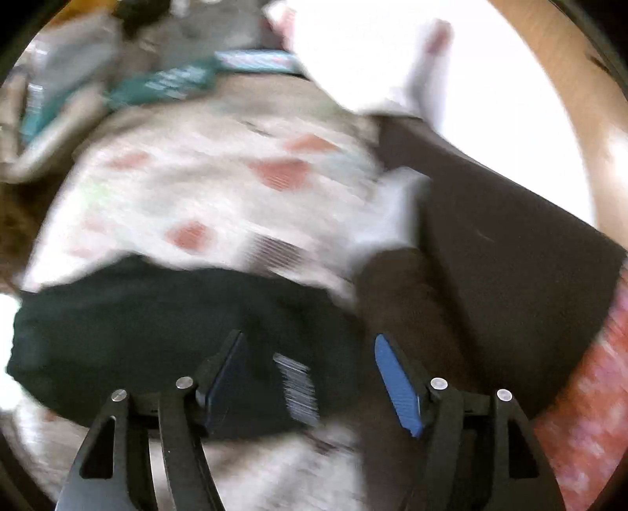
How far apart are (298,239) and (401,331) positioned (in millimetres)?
186

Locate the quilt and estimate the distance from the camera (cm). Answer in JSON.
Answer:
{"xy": [204, 184], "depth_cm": 35.1}

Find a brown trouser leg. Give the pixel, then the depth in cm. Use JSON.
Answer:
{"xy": [400, 298], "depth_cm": 22.2}

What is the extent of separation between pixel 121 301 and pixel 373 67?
0.59 meters

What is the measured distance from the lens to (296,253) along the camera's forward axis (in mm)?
315

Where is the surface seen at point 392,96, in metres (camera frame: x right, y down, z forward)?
(0.171, -0.363, 0.386)

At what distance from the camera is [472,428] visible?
0.177 feet

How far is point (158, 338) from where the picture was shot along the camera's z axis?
0.22 meters

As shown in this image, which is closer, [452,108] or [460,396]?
[460,396]

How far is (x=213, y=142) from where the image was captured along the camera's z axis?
0.40 m

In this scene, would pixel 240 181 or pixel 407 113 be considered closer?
pixel 240 181

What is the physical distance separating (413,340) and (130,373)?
28.6 cm

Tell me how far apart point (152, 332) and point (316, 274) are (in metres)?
0.21

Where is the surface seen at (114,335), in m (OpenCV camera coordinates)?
(-0.227, 0.075, 0.203)

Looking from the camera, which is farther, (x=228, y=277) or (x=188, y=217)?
(x=188, y=217)

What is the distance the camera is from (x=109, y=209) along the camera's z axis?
0.29 metres

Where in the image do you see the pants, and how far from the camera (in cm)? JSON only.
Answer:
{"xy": [156, 334], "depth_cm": 21.8}

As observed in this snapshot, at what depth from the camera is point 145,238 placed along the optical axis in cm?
28.8

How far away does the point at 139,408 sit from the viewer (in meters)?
0.05

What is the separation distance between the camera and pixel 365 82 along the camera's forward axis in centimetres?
37.4
